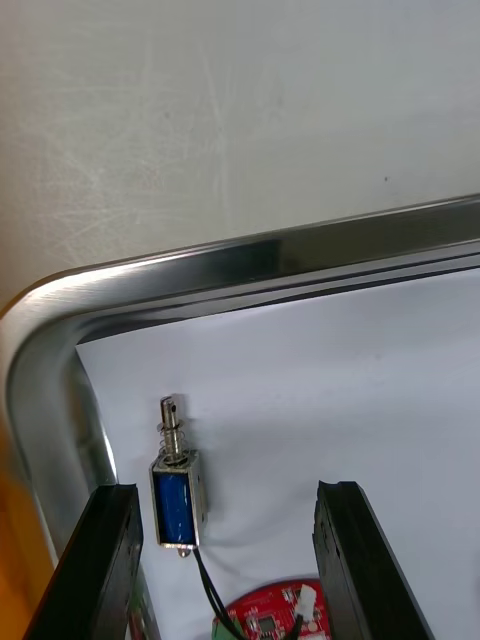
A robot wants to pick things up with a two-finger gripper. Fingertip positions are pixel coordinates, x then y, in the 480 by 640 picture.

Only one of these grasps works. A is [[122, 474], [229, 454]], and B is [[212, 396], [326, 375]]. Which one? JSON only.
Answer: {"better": "A", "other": "misses"}

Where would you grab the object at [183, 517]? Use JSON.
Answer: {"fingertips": [[122, 467], [231, 463]]}

